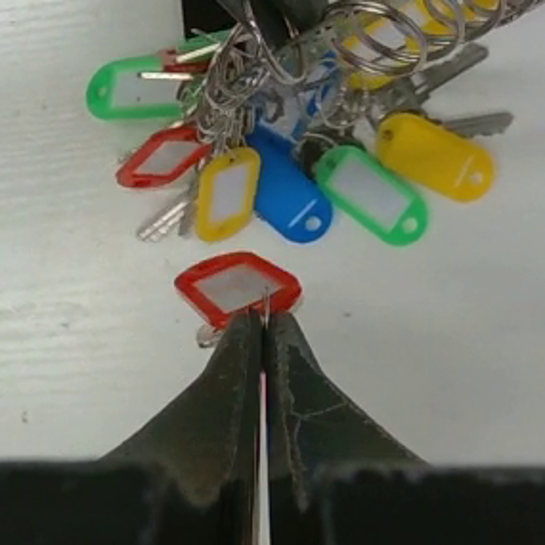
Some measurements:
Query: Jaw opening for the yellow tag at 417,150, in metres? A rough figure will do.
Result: 0.02 metres
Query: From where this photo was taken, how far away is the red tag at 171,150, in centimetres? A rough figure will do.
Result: 26 centimetres
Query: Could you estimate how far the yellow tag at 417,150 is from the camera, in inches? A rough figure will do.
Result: 11 inches
